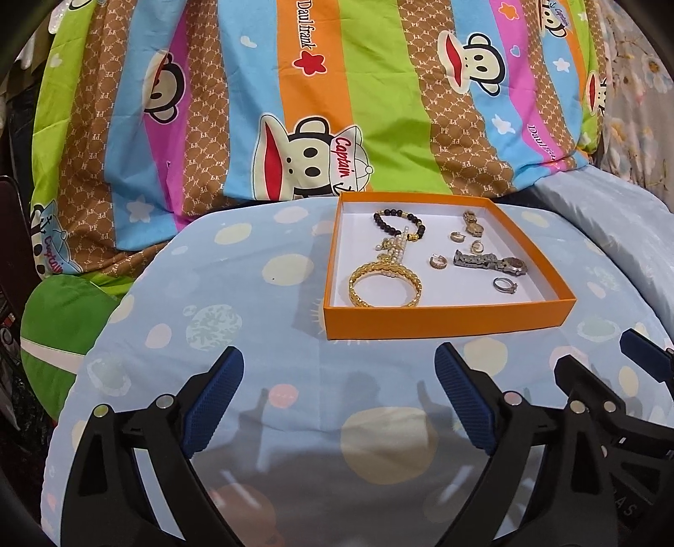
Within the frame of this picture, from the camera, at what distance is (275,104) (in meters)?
0.381

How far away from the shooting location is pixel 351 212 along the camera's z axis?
33.1 centimetres

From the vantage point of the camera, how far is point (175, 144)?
0.430 metres

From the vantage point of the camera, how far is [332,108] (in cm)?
41.0

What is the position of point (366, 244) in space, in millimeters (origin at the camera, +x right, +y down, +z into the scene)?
(31, -31, 274)

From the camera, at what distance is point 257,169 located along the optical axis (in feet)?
1.387

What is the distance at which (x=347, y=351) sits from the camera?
171mm

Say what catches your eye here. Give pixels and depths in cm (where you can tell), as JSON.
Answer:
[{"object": "bead bracelet", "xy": [389, 223]}, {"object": "pearl chain", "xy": [396, 246]}, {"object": "table cover", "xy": [269, 319], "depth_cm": 19.8}, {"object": "ring", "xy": [505, 285]}, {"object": "bangle", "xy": [385, 284]}, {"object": "watch", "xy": [490, 261], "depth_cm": 22.5}]

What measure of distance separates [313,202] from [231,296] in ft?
0.665

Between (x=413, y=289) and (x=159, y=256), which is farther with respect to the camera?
(x=159, y=256)

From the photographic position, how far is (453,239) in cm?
27.4

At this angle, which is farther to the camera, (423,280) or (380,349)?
(423,280)

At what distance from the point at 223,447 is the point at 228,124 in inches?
20.11

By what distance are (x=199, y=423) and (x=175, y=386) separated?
11.2 cm

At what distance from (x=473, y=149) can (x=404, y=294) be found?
40.6cm

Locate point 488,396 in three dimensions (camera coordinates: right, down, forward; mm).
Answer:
(51, 42, 70)

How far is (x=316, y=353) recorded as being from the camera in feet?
0.562

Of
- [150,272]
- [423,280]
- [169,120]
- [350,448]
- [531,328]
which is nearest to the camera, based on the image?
[350,448]
